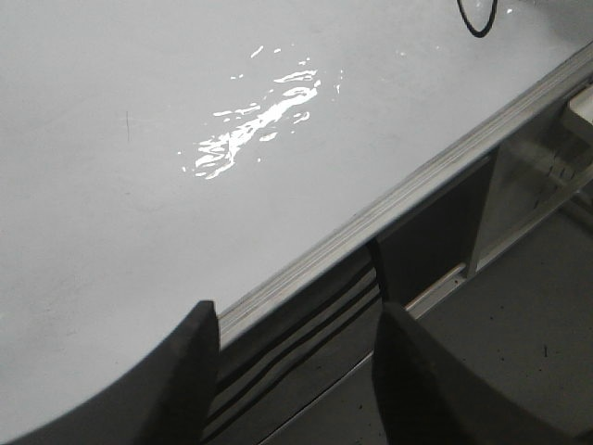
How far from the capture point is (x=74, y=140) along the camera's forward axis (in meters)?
0.247

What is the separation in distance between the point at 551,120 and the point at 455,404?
19.59 inches

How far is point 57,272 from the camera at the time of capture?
255mm

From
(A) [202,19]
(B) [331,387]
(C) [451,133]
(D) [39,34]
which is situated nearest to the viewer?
(D) [39,34]

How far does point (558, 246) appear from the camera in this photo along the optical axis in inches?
44.14

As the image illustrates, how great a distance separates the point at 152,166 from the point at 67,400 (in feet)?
0.472

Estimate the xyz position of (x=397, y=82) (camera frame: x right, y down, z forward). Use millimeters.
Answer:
(66, -80, 302)

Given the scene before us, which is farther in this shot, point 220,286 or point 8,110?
point 220,286

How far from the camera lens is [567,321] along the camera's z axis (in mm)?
1023

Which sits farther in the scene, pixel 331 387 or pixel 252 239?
pixel 331 387

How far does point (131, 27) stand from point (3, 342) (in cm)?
18.5

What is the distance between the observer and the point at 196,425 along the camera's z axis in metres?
0.096

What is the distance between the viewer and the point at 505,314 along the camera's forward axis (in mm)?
1058

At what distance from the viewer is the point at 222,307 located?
28.8 cm

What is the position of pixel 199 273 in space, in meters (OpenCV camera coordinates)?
(-0.060, 0.043, 0.280)

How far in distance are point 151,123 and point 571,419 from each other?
1026mm

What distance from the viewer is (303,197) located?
0.294 metres

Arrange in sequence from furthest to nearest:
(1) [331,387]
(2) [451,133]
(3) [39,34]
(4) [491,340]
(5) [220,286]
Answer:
(4) [491,340], (1) [331,387], (2) [451,133], (5) [220,286], (3) [39,34]

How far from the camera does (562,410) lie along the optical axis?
93.0 centimetres

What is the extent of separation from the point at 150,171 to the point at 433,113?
0.190 metres

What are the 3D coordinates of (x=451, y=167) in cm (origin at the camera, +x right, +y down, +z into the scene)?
(10.8, -2.6, 31.9)

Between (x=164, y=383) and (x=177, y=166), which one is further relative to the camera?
(x=177, y=166)
